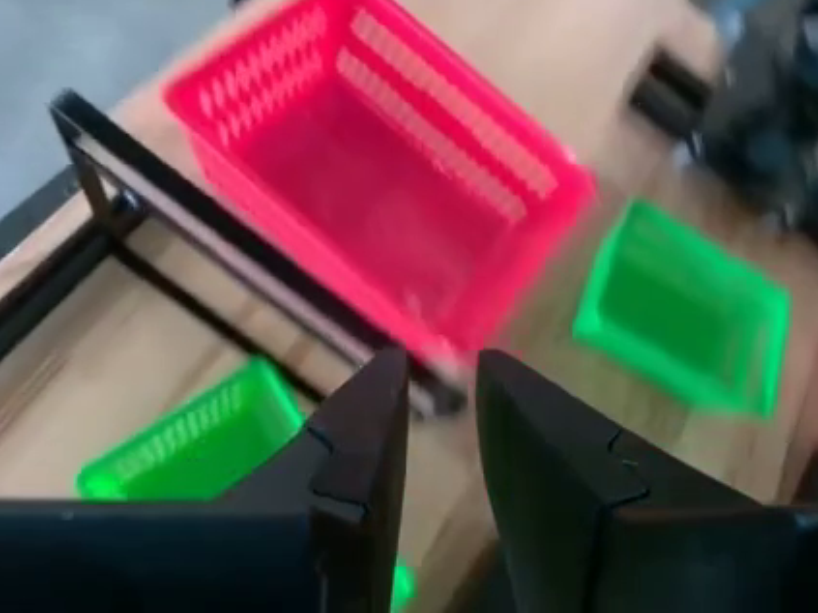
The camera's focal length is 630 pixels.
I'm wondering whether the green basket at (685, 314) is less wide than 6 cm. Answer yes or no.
No.
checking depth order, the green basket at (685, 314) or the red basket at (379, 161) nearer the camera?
The red basket.
